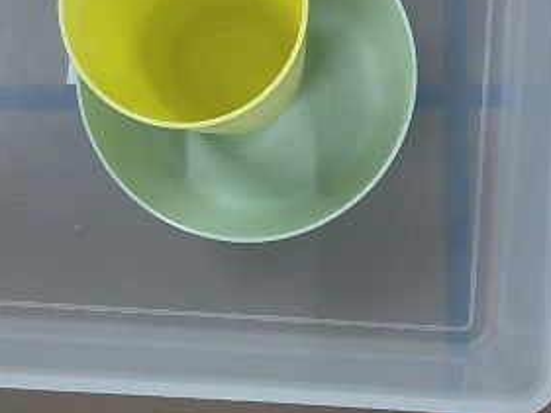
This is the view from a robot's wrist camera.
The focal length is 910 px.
[request] From where this photo was taken, how far away is the spot at pixel 161,231?
[reply] 37.8 cm
[request] Tell me the distance between the spot at pixel 189,314 and the spot at pixel 324,128.
[reply] 9.3 cm
[request] farther from camera: the spot at pixel 385,304 than the spot at pixel 91,44? Answer yes or no.
[reply] yes
[request] Where along the depth axis is the spot at pixel 118,276, counting from the camera?
[reply] 37.8 cm
[request] From where this photo was taken, how far away is the spot at pixel 495,233?
[reply] 35.9 cm
[request] I need to know: is the spot at pixel 189,314 over 90 cm from the camera? Answer yes or no.
[reply] no
[request] I need to know: is the spot at pixel 324,128 over 67 cm from the camera? Answer yes or no.
[reply] no
